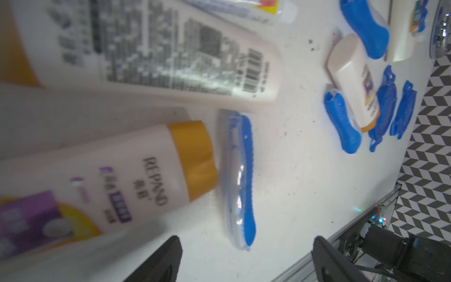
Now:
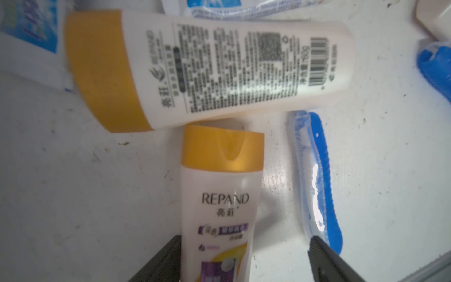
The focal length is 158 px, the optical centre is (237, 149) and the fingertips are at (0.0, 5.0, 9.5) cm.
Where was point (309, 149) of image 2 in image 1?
[238, 148]
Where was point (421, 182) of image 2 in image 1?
[316, 190]
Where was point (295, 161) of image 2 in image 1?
[224, 158]
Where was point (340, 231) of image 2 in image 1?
[254, 224]
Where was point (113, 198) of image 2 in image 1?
out of view
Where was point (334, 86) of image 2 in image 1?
[263, 97]
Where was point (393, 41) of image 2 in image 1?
[312, 78]
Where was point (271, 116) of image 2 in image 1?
[207, 110]
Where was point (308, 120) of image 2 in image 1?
[240, 121]
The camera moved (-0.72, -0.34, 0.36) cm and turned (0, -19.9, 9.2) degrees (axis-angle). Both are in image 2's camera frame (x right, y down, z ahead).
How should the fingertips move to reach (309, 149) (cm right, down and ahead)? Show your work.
Same point in image 1: (238, 148)
Lens distortion: small, but non-square pixels can throw off triangulation
Depth ≈ 9.9 cm
Right of the camera = (x - centre x) · depth / focal length = (309 - 237) · 9.9 / 158 = 4.5 cm
Down from the camera = (y - centre y) · depth / focal length = (149 - 149) · 9.9 / 158 = 0.0 cm
Offset = (right, down, depth) - fingertips = (4.5, 0.0, 9.9) - (0.0, 5.0, 9.5) = (4.5, -5.0, 0.4) cm
Between the fingers? no
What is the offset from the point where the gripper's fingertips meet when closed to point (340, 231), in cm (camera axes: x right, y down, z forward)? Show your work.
Same point in image 1: (254, 224)
Lens distortion: small
With the camera's turn undone = (254, 224) rotated by (0, 19.9, -9.2) degrees = (328, 224)
Parallax in x = 328 - 340 = -12 px
Pixels from centre = 328 - 237 = 91 px
Depth = (focal length · move right - pixels from centre · move ahead) / parallax = (158 · (-0.72) - 91 · 0.36) / (-12) = (-113.76 - 32.76) / (-12) = -146.52 / (-12) = 12.2 cm
Right of the camera ≈ 7.9 cm
Down from the camera ≈ 5.9 cm
Offset = (right, down, depth) - fingertips = (7.9, 5.9, 12.2) - (0.0, 5.0, 9.5) = (7.9, 0.9, 2.7) cm
Between the fingers? no
